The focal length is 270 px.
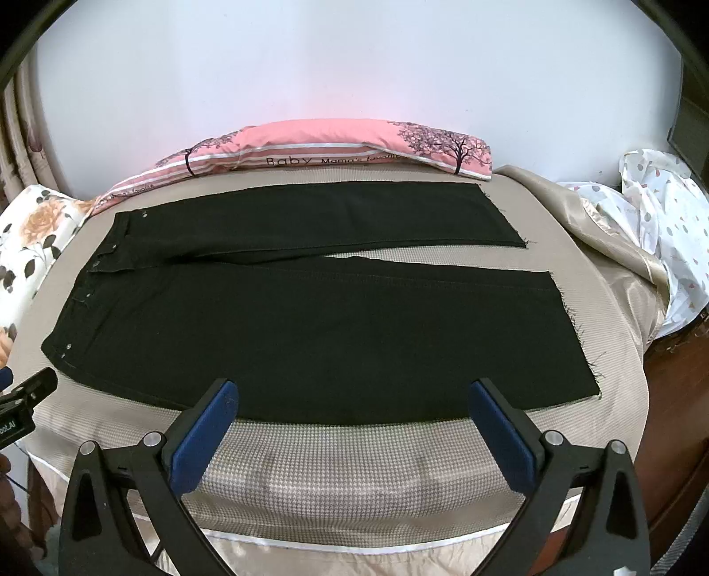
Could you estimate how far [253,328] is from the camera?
274 millimetres

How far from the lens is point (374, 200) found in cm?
43.2

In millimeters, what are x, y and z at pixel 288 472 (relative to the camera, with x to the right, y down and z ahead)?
(-51, 130, 179)

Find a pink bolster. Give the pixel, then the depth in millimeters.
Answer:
(332, 146), 469 millimeters

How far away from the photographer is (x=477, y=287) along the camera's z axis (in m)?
0.321

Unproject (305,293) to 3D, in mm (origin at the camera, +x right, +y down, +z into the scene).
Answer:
(-54, -10, 305)

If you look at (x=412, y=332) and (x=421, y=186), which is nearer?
(x=412, y=332)

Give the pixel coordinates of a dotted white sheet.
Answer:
[664, 221]

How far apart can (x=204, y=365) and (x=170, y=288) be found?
0.135 m

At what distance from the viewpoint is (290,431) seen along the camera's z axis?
209 mm

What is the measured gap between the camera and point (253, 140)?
457mm

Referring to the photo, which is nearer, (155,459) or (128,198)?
(155,459)

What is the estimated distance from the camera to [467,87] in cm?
49.7

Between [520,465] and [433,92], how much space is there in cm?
75.8

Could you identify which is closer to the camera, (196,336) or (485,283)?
(196,336)

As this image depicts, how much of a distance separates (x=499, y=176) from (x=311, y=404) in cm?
65.0

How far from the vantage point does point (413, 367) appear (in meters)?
0.254

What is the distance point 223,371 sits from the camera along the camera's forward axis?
0.792ft

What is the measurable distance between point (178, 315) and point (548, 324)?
457 mm
